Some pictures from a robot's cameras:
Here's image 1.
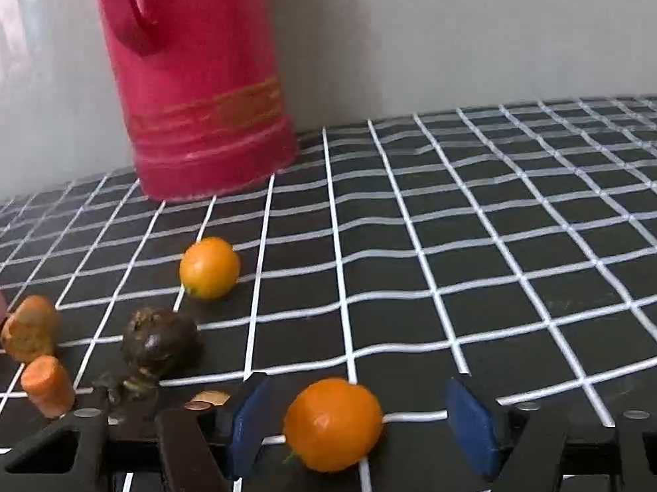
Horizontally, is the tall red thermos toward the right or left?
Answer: left
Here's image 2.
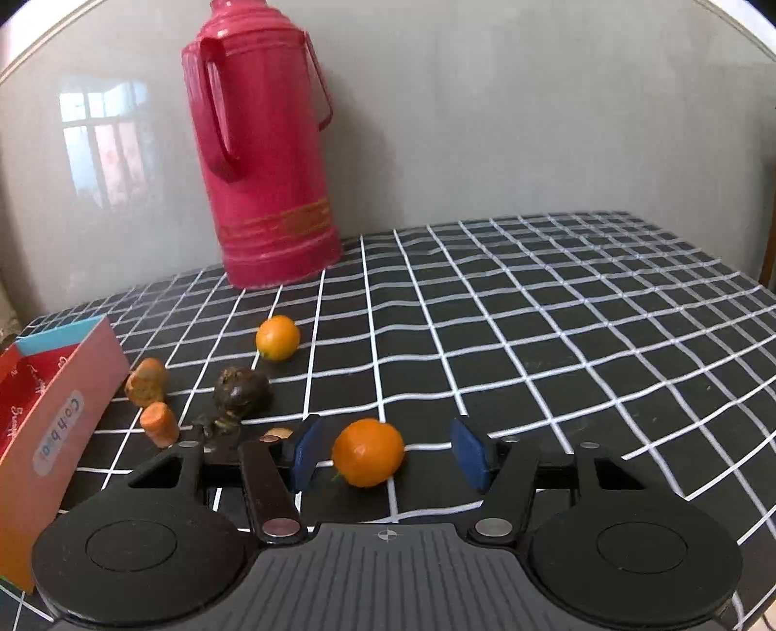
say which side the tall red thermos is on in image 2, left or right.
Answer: left
